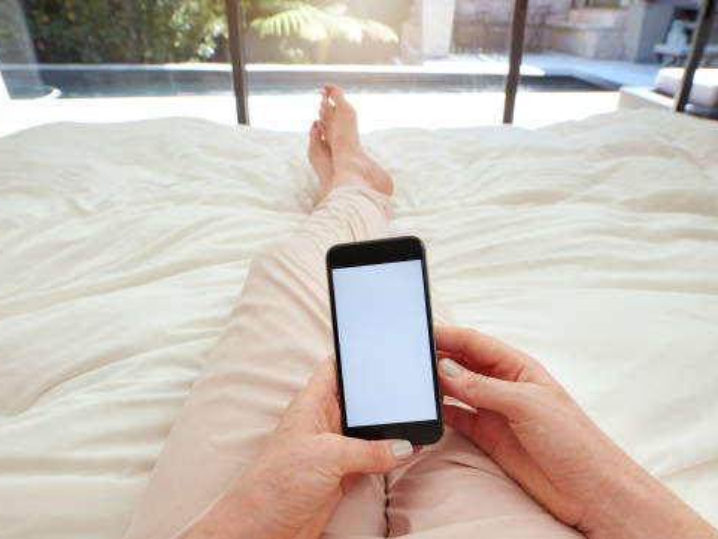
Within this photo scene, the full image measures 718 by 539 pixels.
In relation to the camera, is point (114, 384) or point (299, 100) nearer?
point (114, 384)

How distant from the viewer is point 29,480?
15.5 inches

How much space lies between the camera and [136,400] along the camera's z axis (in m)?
0.47

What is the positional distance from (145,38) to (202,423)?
2.98 m

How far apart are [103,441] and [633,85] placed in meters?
4.66

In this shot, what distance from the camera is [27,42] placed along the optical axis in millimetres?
2629

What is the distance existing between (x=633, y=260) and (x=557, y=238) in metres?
0.12

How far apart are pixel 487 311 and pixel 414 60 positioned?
2843 mm

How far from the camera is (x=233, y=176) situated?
3.38 ft

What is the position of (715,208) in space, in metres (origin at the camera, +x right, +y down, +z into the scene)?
(0.68, -0.12, 0.87)

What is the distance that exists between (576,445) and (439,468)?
12 centimetres

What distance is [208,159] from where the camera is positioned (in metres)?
1.09

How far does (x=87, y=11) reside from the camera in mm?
2607

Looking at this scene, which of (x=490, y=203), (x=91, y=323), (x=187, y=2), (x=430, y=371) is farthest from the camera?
(x=187, y=2)

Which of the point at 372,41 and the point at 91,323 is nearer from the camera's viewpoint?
the point at 91,323

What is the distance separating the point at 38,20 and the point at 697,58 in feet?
12.0

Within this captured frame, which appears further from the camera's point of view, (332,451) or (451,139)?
(451,139)

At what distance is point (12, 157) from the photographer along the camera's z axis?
0.99 m

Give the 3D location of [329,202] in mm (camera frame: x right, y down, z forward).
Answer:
(-53, -120, 818)

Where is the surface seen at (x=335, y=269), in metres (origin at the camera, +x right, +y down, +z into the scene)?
(-0.02, 0.00, 0.44)

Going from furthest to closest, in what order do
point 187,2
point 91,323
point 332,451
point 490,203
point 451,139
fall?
point 187,2, point 451,139, point 490,203, point 91,323, point 332,451

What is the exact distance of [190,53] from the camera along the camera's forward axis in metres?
2.83

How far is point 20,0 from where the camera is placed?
2509 millimetres
